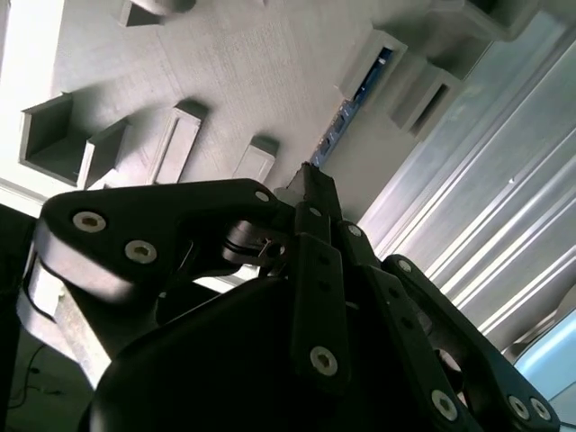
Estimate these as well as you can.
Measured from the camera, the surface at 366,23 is 18 centimeters away.
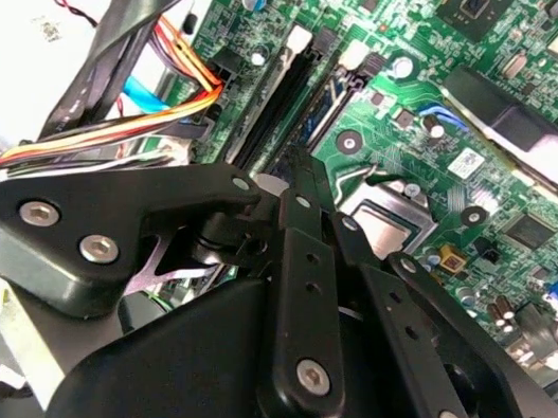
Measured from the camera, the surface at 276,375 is 6 centimeters away.
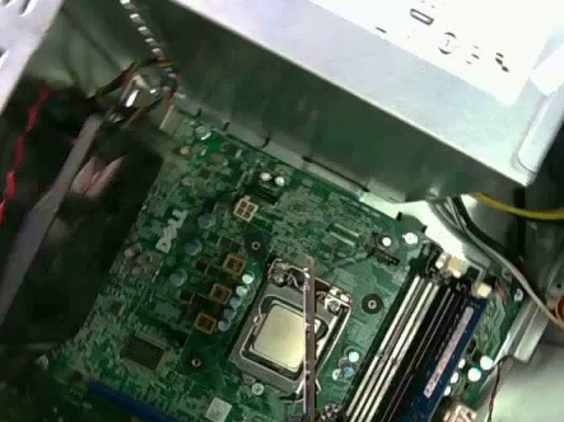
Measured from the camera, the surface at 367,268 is 30 centimeters away.
